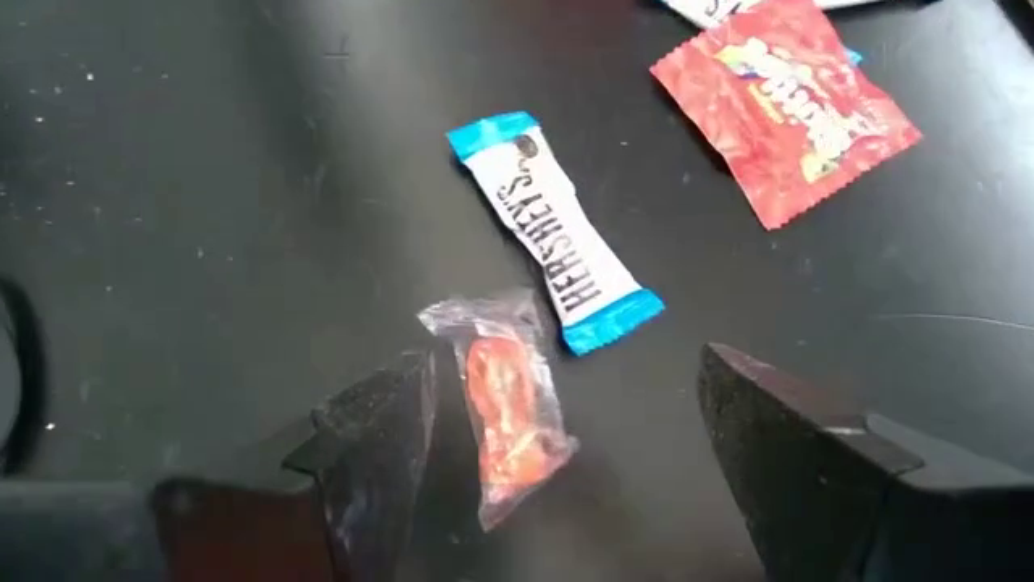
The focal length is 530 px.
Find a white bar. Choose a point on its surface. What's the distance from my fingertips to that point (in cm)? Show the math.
Where the fingertips would meet: at (566, 377), depth ≈ 10.9 cm
White bar: at (556, 235), depth ≈ 18.4 cm
Forward = object depth - fingertip depth = 18.4 - 10.9 = 7.5 cm
Right of the fingertips ≈ 0.4 cm
Down from the fingertips ≈ -3.7 cm
Distance = √(forward² + right² + down²) = √(7.5² + 0.4² + (-3.7)²) = 8.4 cm
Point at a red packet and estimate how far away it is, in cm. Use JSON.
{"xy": [789, 99], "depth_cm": 21.0}
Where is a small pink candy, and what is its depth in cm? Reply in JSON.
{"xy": [509, 403], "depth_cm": 17.4}
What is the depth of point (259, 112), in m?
0.194
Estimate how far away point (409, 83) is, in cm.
20.5
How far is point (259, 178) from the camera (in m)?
0.187
